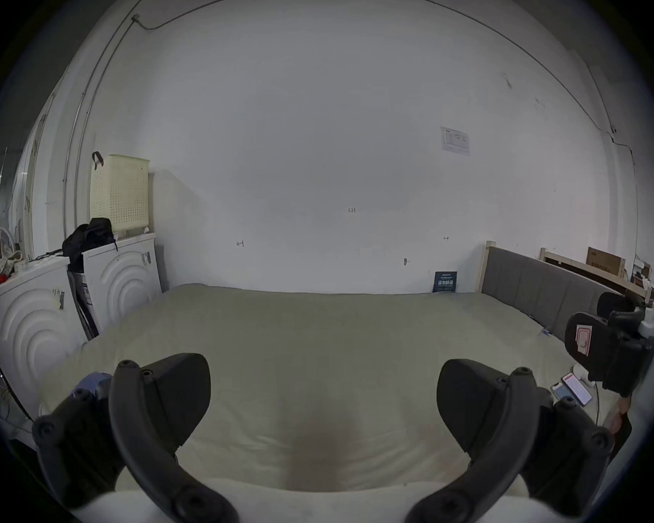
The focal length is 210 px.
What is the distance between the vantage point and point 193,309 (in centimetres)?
82.8

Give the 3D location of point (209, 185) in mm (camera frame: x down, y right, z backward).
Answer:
(-457, -700, -1049)

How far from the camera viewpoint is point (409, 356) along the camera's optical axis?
0.589 meters

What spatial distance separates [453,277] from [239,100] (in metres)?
1.750

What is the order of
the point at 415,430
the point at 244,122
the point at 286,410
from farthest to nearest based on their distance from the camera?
the point at 244,122 → the point at 286,410 → the point at 415,430

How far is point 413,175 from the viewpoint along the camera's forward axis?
1050mm

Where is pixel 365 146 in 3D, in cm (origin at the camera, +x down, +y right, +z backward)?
(-63.8, 21.4, -101.3)

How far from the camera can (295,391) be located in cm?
45.2

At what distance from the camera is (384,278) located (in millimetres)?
1184

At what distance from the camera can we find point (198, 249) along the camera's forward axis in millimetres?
1136

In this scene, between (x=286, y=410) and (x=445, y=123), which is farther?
(x=445, y=123)

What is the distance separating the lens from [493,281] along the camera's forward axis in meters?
0.992

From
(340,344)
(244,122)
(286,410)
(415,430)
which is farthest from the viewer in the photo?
(244,122)

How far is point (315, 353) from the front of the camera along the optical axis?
61.5 cm

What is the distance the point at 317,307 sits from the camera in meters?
0.954

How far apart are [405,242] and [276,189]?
0.793 metres

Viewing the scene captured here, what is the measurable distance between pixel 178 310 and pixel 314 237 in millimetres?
805

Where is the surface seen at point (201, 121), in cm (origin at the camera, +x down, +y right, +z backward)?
(-88.4, -78.4, -94.1)

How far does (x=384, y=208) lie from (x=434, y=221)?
330 millimetres

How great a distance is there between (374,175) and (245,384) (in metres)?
1.105

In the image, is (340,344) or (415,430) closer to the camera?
(415,430)

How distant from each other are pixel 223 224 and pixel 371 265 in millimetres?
904

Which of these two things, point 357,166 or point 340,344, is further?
point 357,166
